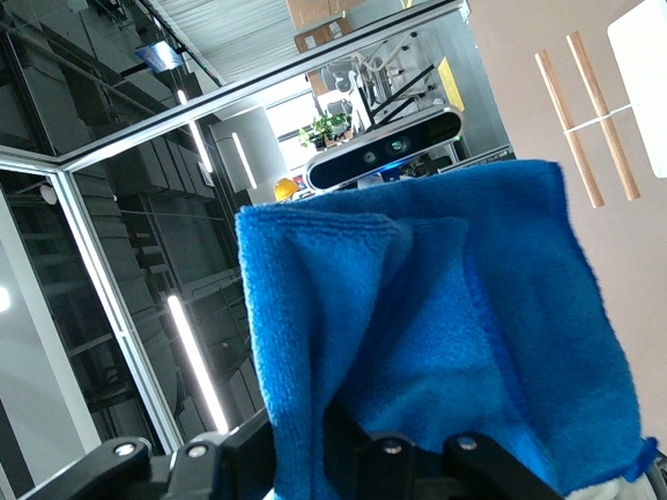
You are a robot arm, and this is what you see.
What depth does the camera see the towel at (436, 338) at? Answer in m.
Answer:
0.140
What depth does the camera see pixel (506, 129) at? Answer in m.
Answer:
1.093
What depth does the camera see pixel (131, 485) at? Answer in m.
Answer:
0.100
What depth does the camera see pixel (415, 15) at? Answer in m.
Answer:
1.113
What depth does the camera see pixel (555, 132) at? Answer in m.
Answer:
0.885
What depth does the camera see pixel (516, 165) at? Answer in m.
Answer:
0.156
